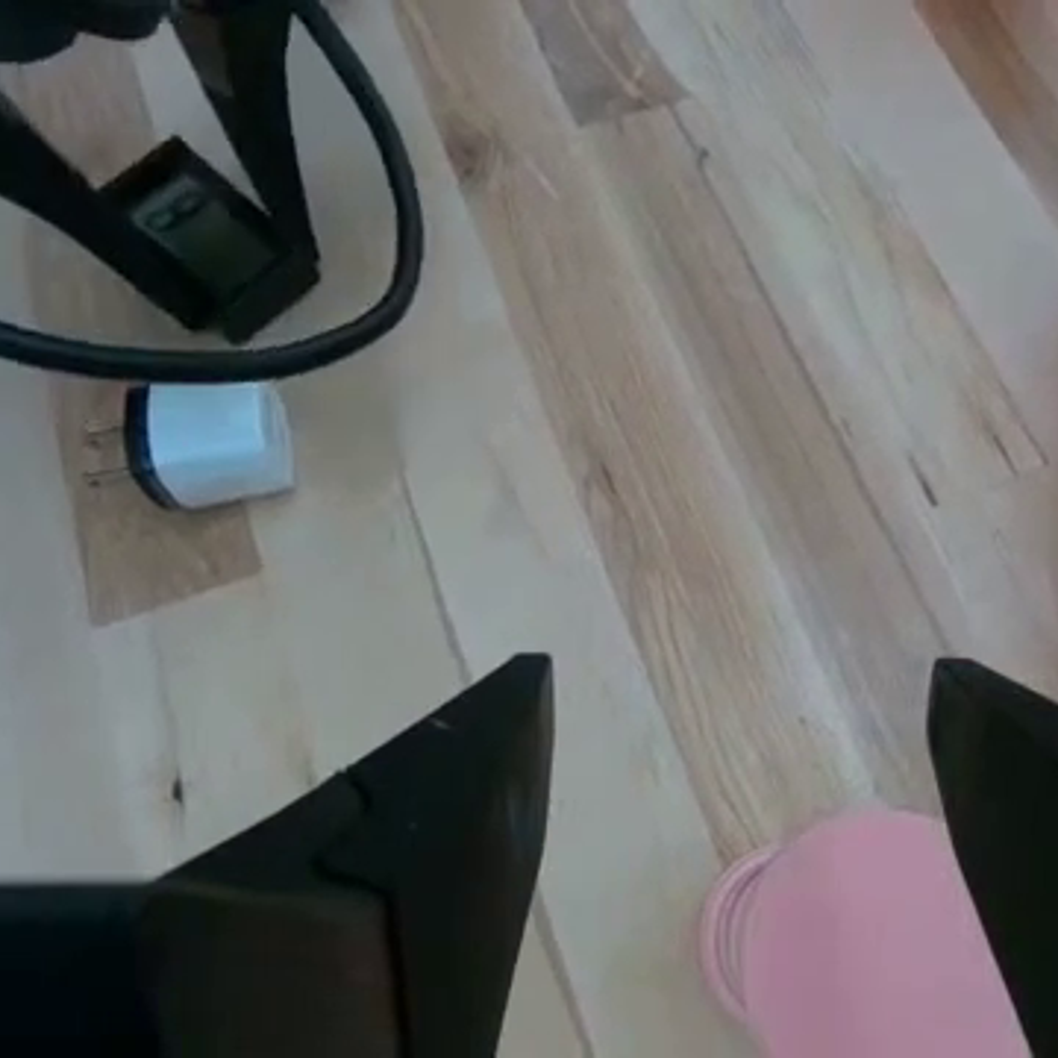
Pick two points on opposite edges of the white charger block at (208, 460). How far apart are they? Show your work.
Real size ≈ 3.2 cm
Opposite edges: (206, 387), (210, 507)
Size in pixels = √((210 − 206)² + (507 − 387)²) = 120 px
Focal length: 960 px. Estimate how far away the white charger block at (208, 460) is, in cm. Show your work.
Depth = focal length × real size / size in pixels = 960 × 3.2 / 120 = 25.6 cm
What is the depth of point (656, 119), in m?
0.318
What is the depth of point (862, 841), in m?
0.144
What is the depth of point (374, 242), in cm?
29.8
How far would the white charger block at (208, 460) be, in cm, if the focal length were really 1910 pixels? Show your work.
Depth = focal length × real size / size in pixels = 1910 × 3.2 / 120 = 50.9 cm
